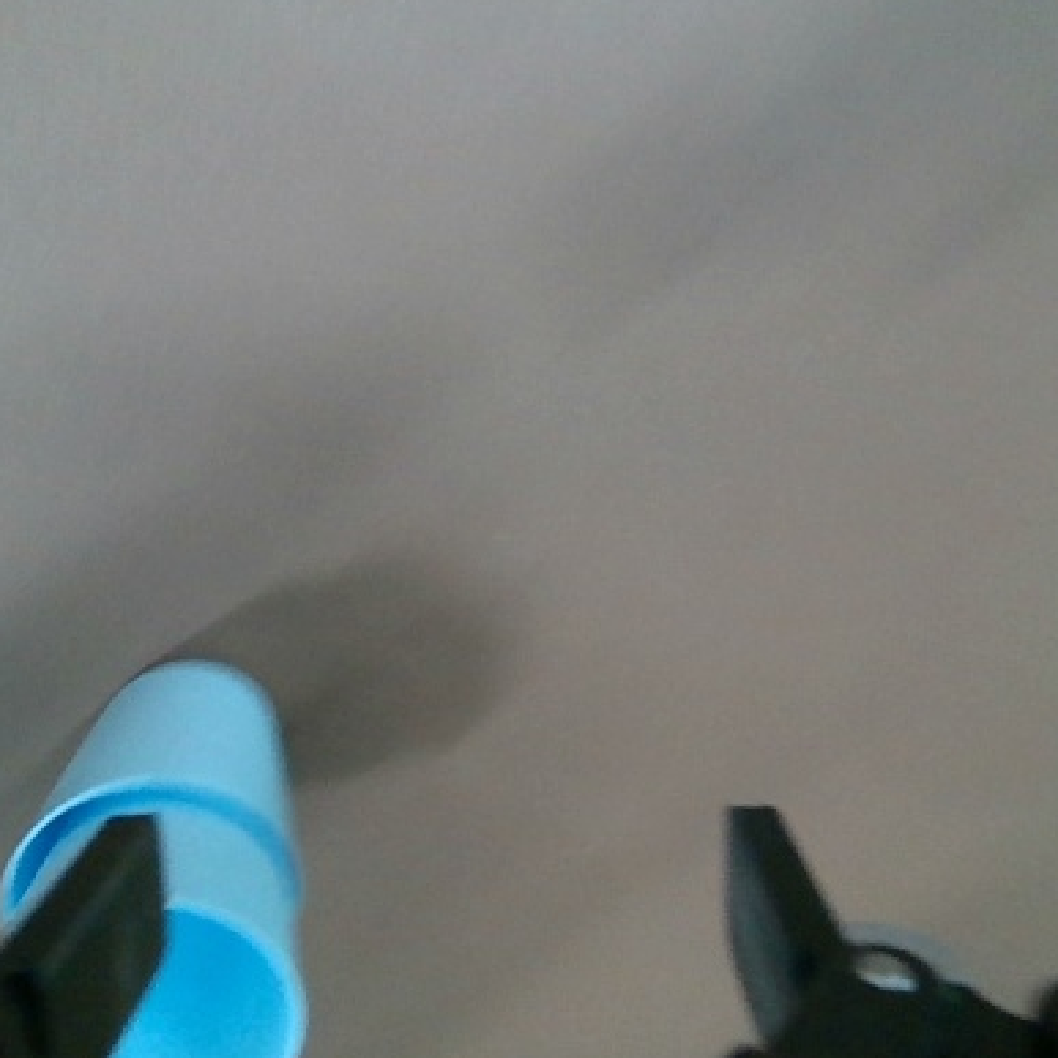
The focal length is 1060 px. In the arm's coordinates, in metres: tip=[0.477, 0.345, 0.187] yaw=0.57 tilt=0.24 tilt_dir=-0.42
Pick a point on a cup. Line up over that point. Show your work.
Cup: at (181, 750)
Going straight down, the gripper lands at: (402, 448)
Offset right in the picture ≈ -0.066 m
Offset up in the picture ≈ -0.058 m
Picture right, in the arm's axes = (cos(yaw), sin(yaw)) = (cos(0.57), sin(0.57)) = (0.842, 0.540)
Picture up, in the arm's axes = (-sin(yaw), cos(yaw)) = (-0.540, 0.842)
Move = offset right * picture right + offset up * picture up = -0.066 * (0.842, 0.540) + (-0.058) * (-0.540, 0.842) = (-0.024, -0.084) m
Goal = tip + move = (0.477, 0.345) + (-0.024, -0.084) = (0.453, 0.261) m
Distance to move = sqrt((-0.024)^2 + (-0.084)^2) = 0.087 m
Lined up before moving (within 0.02 m)? 0.087 >= 0.02, so no
